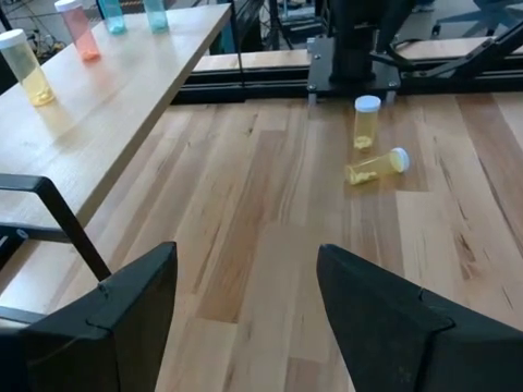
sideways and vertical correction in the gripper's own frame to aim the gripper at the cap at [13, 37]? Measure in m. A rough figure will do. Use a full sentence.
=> The sideways and vertical offset from the gripper's axis to the cap at [13, 37] is 0.18 meters left and 0.08 meters up.
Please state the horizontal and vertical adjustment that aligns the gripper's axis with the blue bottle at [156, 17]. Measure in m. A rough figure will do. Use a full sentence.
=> The sideways and vertical offset from the gripper's axis to the blue bottle at [156, 17] is 0.09 meters left and 0.12 meters up.
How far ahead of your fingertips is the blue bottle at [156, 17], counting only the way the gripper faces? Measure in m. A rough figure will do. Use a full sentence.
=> The blue bottle at [156, 17] lies ahead of the gripper tips, along the gripper axis, by 0.37 meters.
